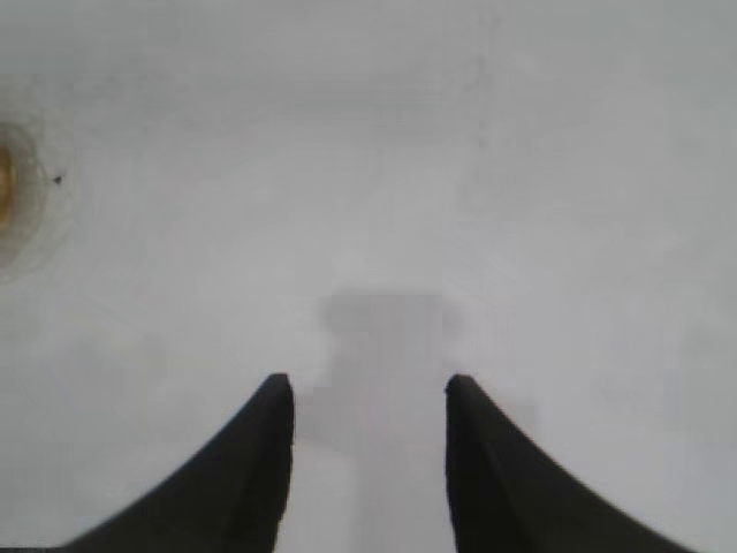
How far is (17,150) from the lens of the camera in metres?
0.38

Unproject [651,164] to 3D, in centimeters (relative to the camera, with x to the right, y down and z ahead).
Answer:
(17.7, -6.3, 37.7)

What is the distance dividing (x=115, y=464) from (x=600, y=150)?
35.6 cm

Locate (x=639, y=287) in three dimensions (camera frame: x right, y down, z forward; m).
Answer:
(0.166, 0.015, 0.370)

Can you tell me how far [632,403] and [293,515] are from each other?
8.49 inches

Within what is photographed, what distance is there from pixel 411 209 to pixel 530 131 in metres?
0.09

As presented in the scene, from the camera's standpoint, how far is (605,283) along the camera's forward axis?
370 millimetres

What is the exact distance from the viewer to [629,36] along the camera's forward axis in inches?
15.24

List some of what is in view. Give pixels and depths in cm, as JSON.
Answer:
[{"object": "basket", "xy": [6, 186], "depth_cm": 37.2}]

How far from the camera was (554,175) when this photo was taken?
1.224 ft

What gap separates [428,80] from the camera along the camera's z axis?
0.38 m

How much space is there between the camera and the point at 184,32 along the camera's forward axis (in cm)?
37.6

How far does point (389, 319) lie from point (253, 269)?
0.297ft

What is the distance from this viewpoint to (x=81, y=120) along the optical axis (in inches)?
14.63

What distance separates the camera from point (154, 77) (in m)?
0.37
